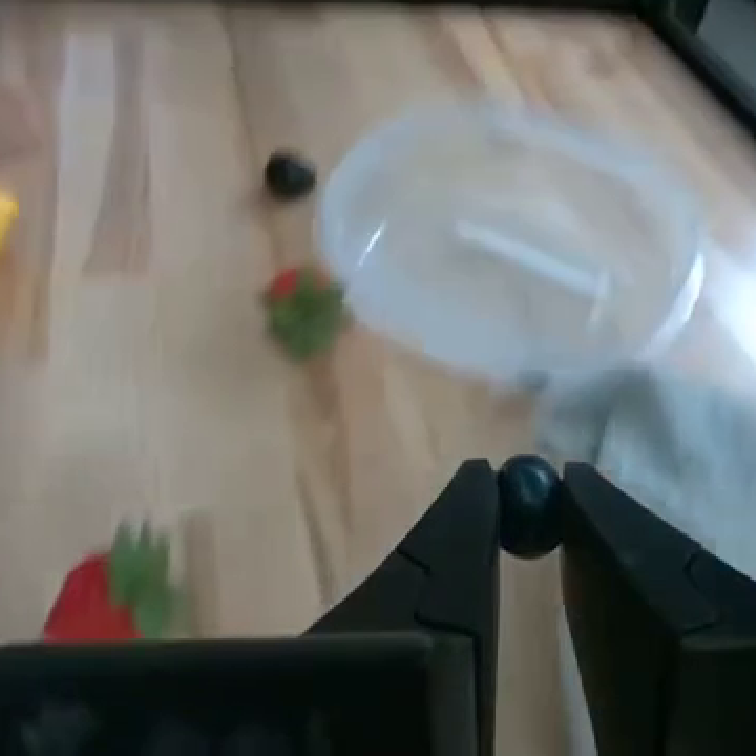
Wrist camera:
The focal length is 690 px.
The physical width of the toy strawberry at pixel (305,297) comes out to 36 mm.
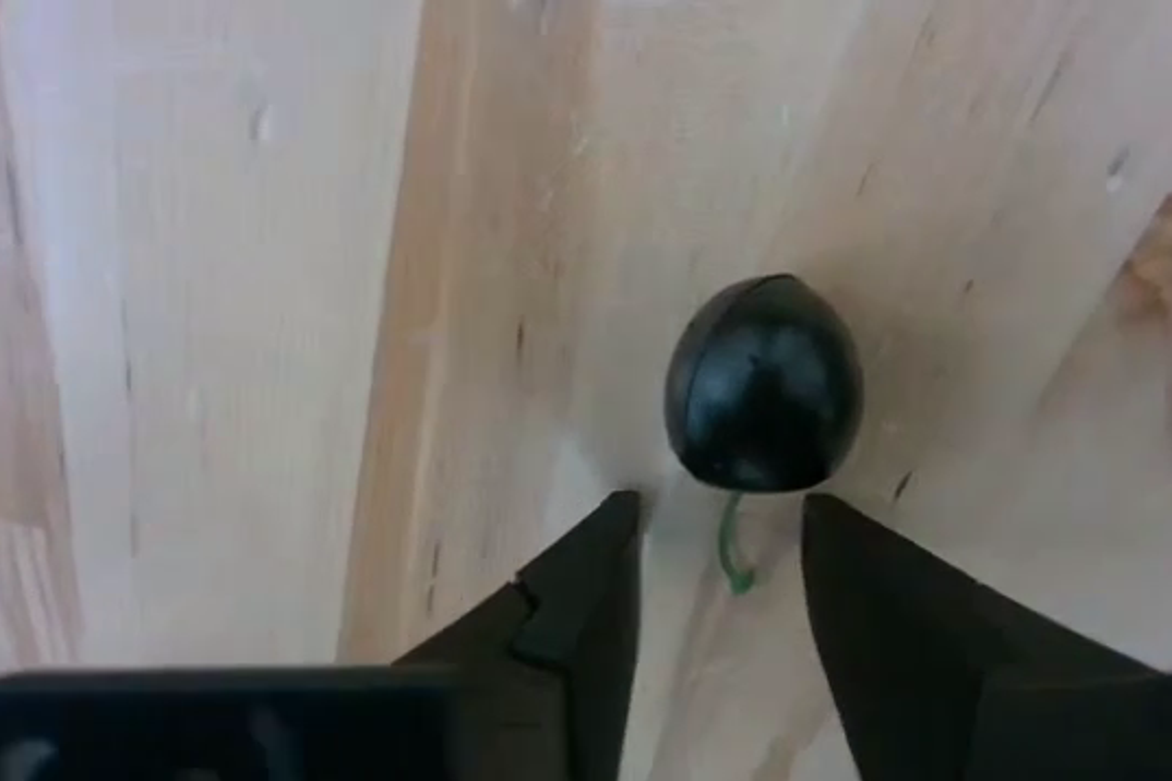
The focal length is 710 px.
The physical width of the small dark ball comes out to 25 mm.
